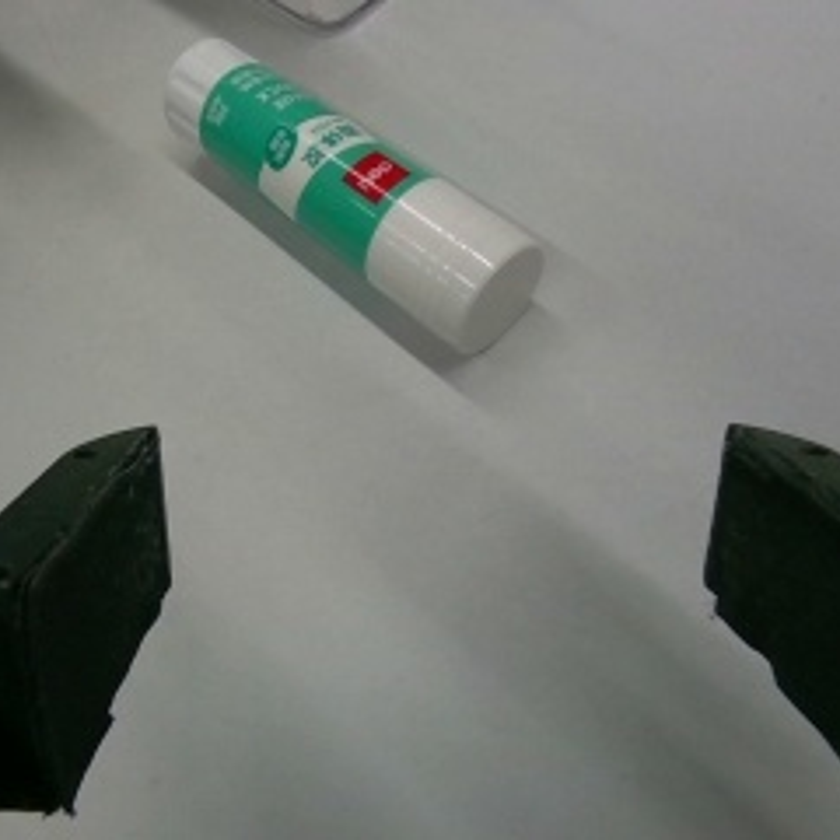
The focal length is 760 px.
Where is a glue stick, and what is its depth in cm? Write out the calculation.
Location: (439, 253)
Edge pixels: (314, 234), (381, 144)
Span in pixels = sqrt((381 - 314)^2 + (234 - 144)^2) = 112 px
True span: about 2.2 cm
Distance = focal length * true span / span in pixels = 760 * 2.2 / 112 = 14.9 cm
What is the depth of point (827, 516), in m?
0.07
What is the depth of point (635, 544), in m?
0.14
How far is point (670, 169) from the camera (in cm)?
17.1
